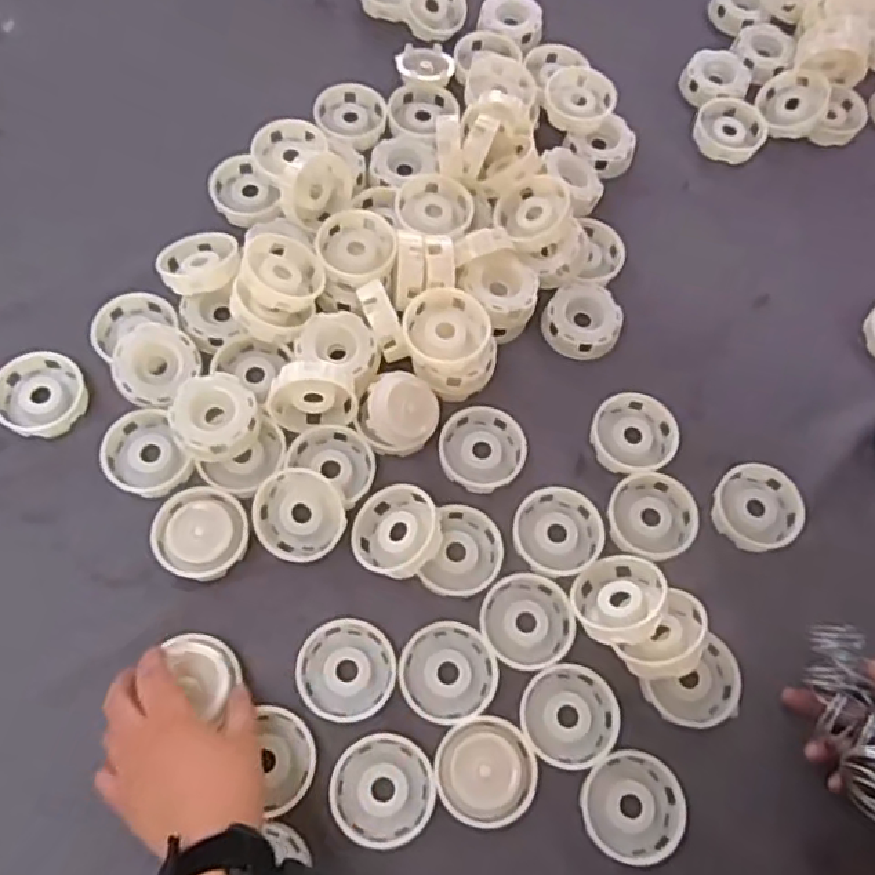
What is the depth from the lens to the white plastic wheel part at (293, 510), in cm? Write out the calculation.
Edge pixels: (250, 514), (346, 514)
Physical size parallel to the image plane ≈ 7.1 cm
Apparent size = 346 − 250 = 96 px
Focal length ≈ 800 px
Depth = focal length × physical size ÷ apparent size = 800 × 7.1 ÷ 96 = 59.2 cm
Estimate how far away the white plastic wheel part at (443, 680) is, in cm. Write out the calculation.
Edge pixels: (448, 620), (448, 726)
Physical size parallel to the image plane ≈ 7.4 cm
Apparent size = 726 − 620 = 106 px
Depth = focal length × physical size ÷ apparent size = 800 × 7.4 ÷ 106 = 55.8 cm
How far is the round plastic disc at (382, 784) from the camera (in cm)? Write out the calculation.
Edge pixels: (382, 732), (382, 850)
Physical size parallel to the image plane ≈ 7.8 cm
Apparent size = 850 − 732 = 118 px
Depth = focal length × physical size ÷ apparent size = 800 × 7.8 ÷ 118 = 52.9 cm
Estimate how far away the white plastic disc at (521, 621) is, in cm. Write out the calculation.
Edge pixels: (528, 572), (528, 671)
Physical size parallel to the image plane ≈ 7.1 cm
Apparent size = 671 − 572 = 99 px
Depth = focal length × physical size ÷ apparent size = 800 × 7.1 ÷ 99 = 57.4 cm
